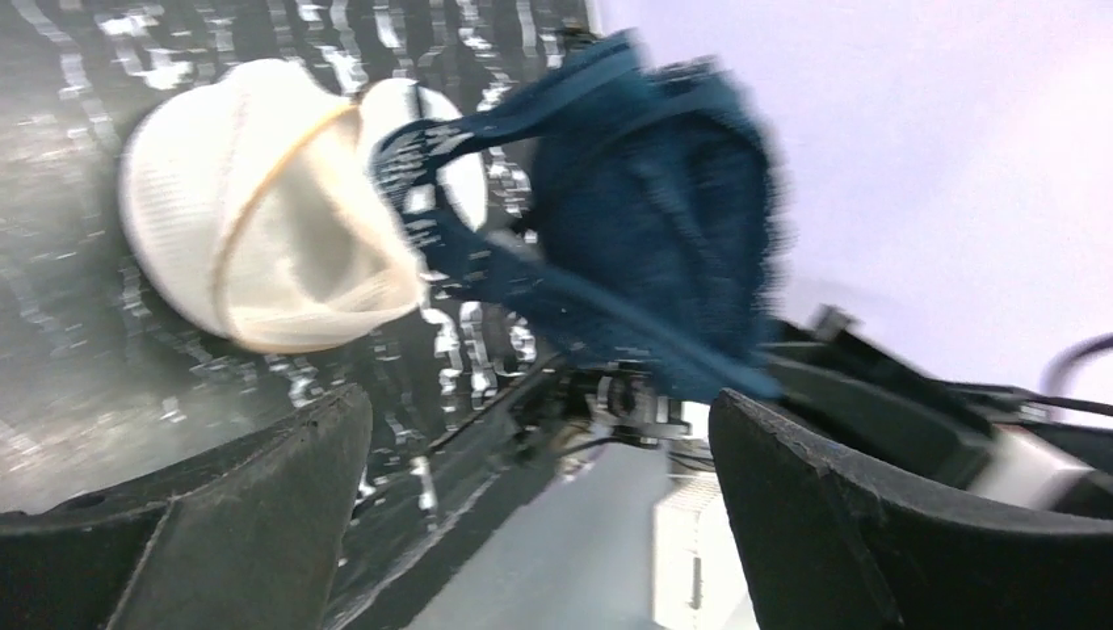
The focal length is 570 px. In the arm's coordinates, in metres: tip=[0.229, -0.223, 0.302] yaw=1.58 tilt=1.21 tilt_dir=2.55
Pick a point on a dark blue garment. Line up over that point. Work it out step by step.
Dark blue garment: pixel (651, 219)
Spot straight below the gripper: (109, 353)
Offset right in the picture ≈ 0.051 m
Offset up in the picture ≈ 0.051 m
Picture right, in the arm's axes = (cos(yaw), sin(yaw)) = (cos(1.58), sin(1.58)) = (-0.009, 1.000)
Picture up, in the arm's axes = (-sin(yaw), cos(yaw)) = (-1.000, -0.009)
Move = offset right × picture right + offset up × picture up = 0.051 × (-0.009, 1.000) + 0.051 × (-1.000, -0.009) = (-0.051, 0.051) m
New position = tip + move = (0.229, -0.223) + (-0.051, 0.051) = (0.178, -0.172) m
Distance to move = √((-0.051)² + 0.051²) = 0.072 m
Lined up before the move (within 0.02 m)? 0.072 ≥ 0.02, so no
